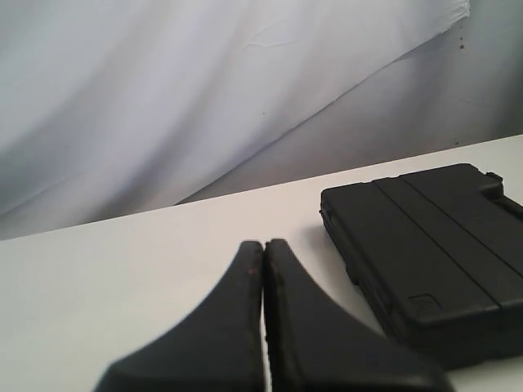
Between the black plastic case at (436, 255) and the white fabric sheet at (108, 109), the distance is 29.4 inches.
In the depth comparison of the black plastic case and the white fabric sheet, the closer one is the black plastic case.
